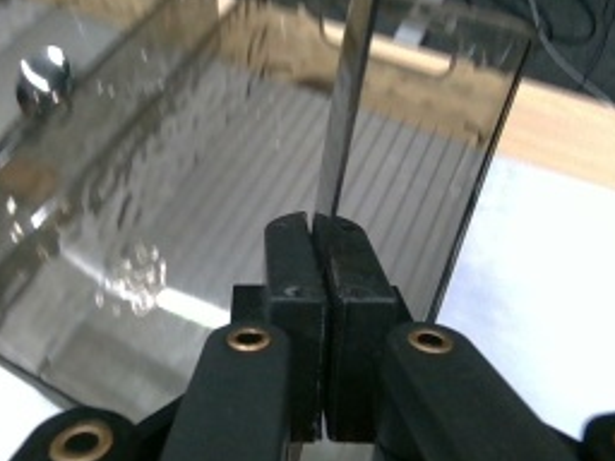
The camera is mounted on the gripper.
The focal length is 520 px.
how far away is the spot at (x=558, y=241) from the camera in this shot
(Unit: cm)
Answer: 29.5 cm
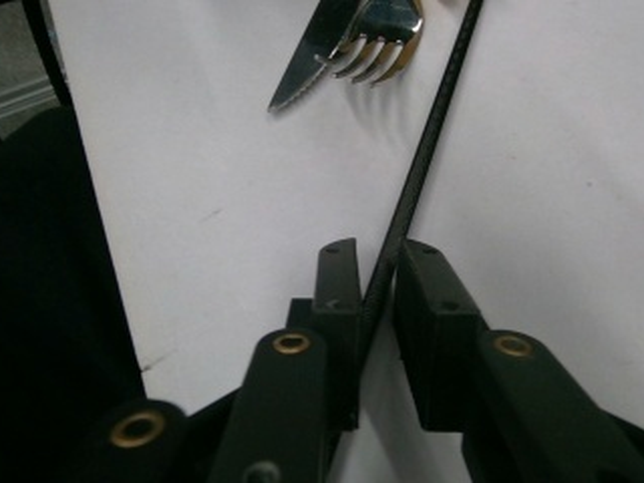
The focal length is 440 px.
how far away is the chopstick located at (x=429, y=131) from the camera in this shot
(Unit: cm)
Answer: 13.1 cm
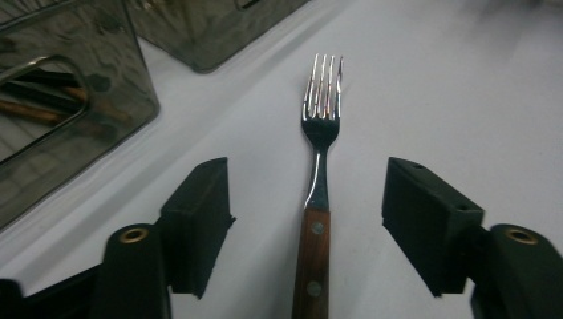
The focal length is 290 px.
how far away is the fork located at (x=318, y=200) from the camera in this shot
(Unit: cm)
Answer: 14.8 cm
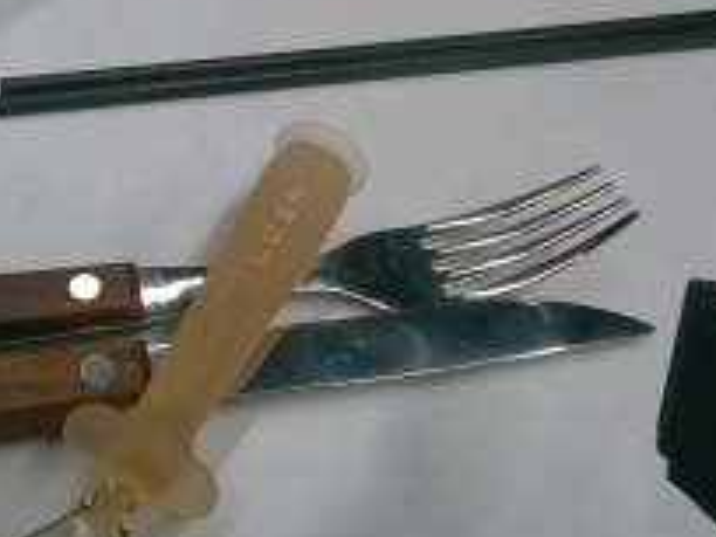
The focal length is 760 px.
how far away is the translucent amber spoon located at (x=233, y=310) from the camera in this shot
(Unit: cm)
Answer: 13.4 cm
